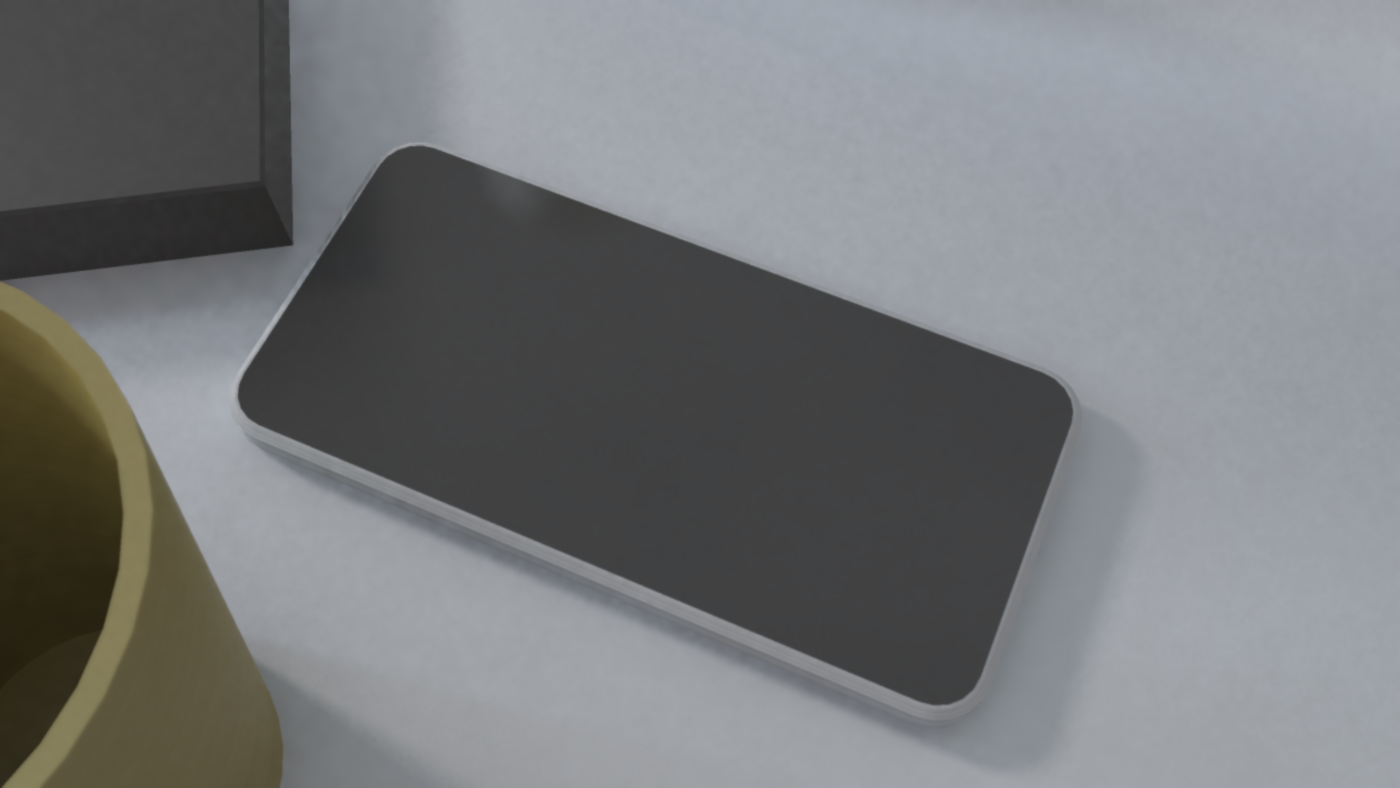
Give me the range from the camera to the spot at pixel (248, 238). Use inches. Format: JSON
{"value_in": 11.0}
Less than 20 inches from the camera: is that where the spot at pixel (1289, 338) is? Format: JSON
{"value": true}
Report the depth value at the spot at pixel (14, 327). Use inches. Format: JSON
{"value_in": 6.6}
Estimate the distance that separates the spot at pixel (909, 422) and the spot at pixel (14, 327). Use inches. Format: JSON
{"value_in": 5.8}
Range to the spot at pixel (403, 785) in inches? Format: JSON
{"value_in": 9.3}
